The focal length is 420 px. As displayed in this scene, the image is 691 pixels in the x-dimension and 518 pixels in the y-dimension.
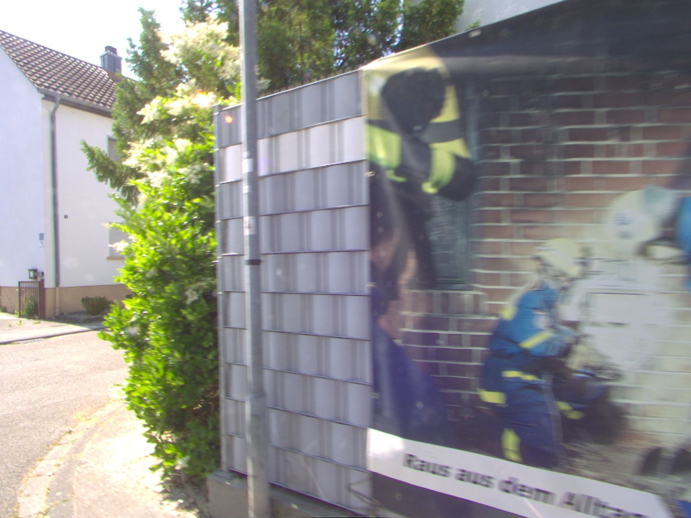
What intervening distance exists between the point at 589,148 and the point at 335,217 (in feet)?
3.58

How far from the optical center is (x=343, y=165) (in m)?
2.06

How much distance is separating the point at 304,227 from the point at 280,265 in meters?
0.25

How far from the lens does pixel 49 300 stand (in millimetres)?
12696

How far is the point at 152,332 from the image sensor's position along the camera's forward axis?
10112 mm

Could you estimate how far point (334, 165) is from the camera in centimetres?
204

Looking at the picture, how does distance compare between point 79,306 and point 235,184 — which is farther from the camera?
point 79,306

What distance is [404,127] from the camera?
187 cm

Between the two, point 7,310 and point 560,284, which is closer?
point 560,284

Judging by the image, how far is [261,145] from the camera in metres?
2.25

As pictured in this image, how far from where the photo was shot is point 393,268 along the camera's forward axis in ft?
6.07

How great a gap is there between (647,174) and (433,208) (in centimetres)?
71

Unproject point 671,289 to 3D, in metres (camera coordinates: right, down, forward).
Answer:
(1.05, 0.10, 1.36)

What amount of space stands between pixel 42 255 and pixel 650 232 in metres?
15.3

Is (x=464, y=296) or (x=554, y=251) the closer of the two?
(x=554, y=251)

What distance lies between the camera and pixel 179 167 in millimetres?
3120

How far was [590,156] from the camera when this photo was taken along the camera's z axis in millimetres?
1409

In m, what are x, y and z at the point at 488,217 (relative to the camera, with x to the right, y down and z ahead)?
(0.54, -0.15, 1.60)

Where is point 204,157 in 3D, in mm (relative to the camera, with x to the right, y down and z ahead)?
(-1073, -740, 3228)

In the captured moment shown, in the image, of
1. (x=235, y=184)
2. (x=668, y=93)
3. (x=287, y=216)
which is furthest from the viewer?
(x=235, y=184)

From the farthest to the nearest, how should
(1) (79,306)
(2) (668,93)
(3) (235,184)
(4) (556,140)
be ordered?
(1) (79,306)
(3) (235,184)
(4) (556,140)
(2) (668,93)

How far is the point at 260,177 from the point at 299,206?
257 millimetres

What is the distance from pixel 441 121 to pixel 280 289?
1.12m
